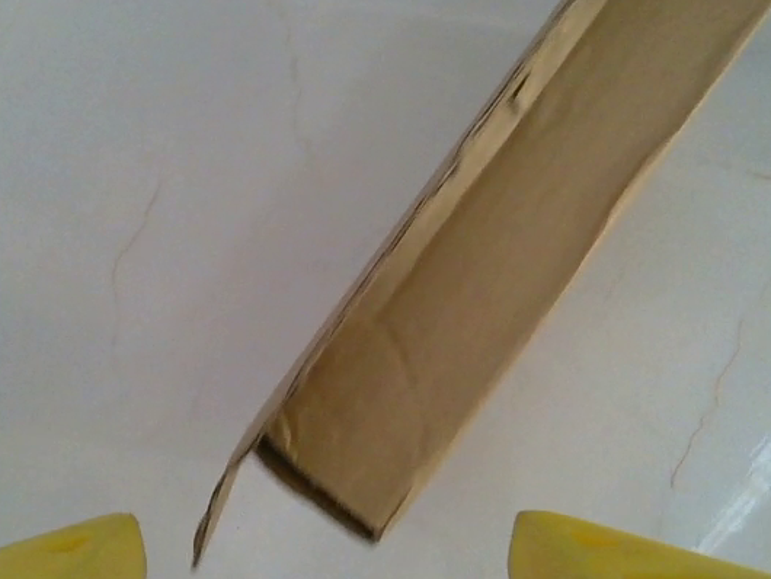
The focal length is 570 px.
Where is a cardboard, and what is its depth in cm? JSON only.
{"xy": [365, 416], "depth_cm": 17.7}
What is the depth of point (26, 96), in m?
0.44
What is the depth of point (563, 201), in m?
0.17
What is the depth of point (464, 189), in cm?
18.1
